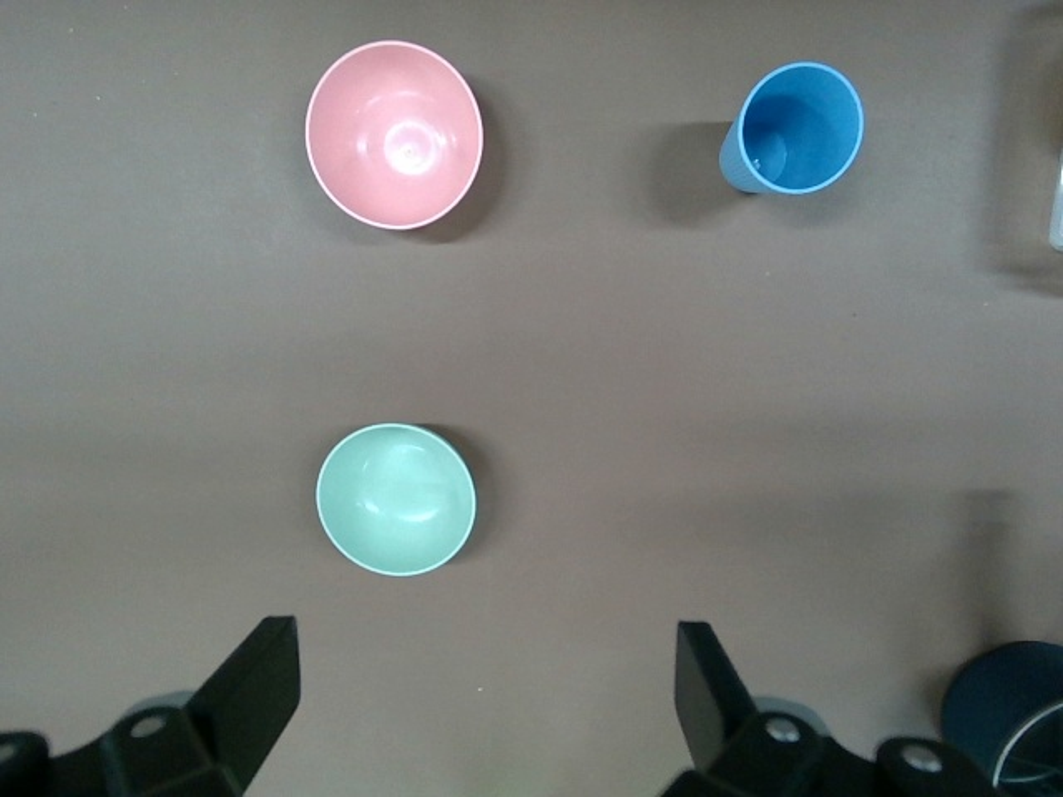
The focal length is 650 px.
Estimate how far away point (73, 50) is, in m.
0.529
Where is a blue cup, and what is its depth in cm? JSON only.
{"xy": [794, 136], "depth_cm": 50.4}
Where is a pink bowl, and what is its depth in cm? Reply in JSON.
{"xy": [392, 117], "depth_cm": 51.8}
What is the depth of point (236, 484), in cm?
59.6
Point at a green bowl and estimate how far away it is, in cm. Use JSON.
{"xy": [396, 493], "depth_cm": 59.0}
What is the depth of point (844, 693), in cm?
61.3
